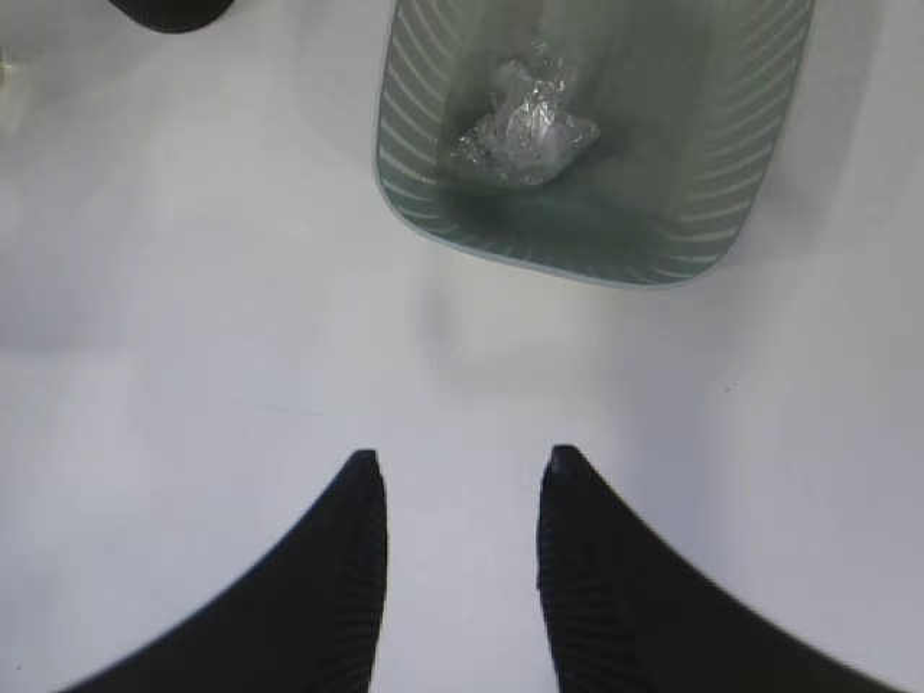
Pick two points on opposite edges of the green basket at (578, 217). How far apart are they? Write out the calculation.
Real span ≈ 15.5 cm
Opposite edges: (374, 143), (777, 143)
Apparent span = 777 - 374 = 403 px
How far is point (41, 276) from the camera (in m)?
0.39
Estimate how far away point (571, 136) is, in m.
0.33
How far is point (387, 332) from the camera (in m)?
0.37
